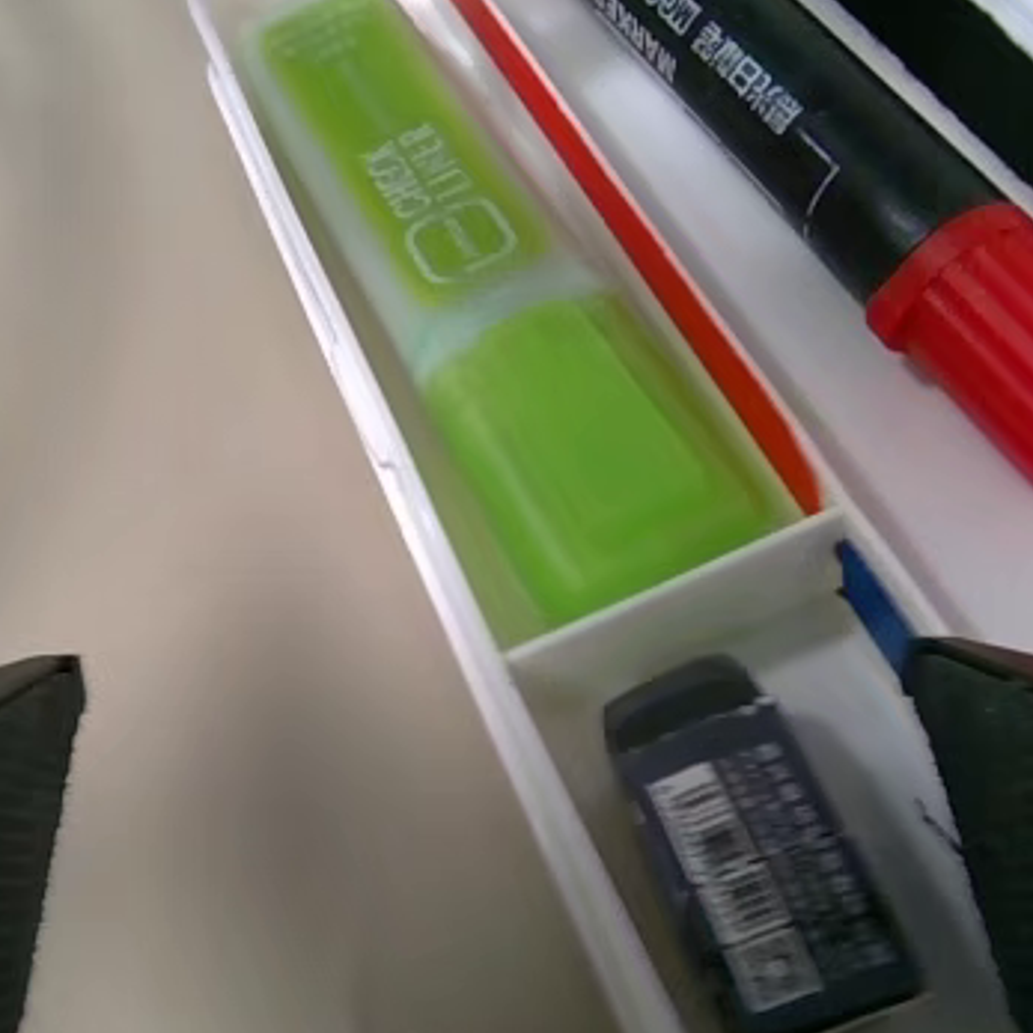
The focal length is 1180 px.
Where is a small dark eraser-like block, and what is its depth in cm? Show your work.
Position in the image: (763, 870)
Endpoints: (666, 672), (838, 1029)
Span in pixels = √((838 - 666)² + (1029 - 672)²) = 396 px
Real span ≈ 3.7 cm
Depth = focal length × real span / span in pixels = 1180 × 3.7 / 396 = 11.0 cm
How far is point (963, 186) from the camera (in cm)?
12.9
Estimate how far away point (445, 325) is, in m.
0.141
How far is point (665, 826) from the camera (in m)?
0.110
